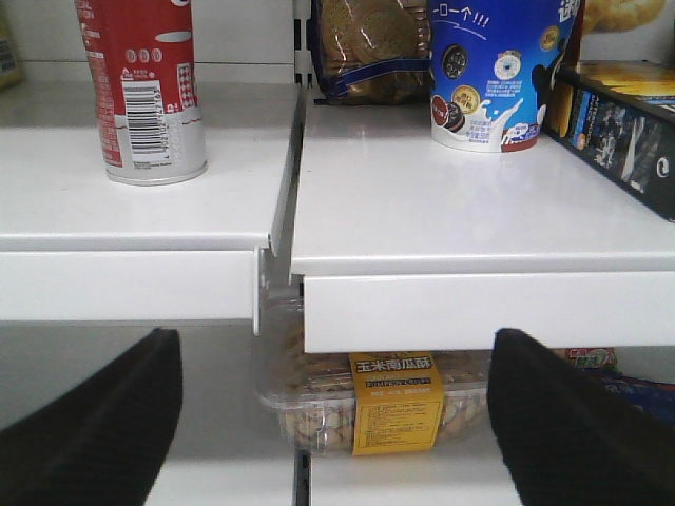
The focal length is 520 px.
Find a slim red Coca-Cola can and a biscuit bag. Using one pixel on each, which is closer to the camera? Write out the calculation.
Slim red Coca-Cola can: pixel (139, 46), depth ≈ 24.0 cm
Biscuit bag: pixel (369, 44), depth ≈ 41.0 cm
Depths: 24.0 < 41.0
Closer: slim red Coca-Cola can
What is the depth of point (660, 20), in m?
0.498
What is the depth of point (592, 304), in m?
0.195
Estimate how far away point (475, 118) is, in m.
0.310
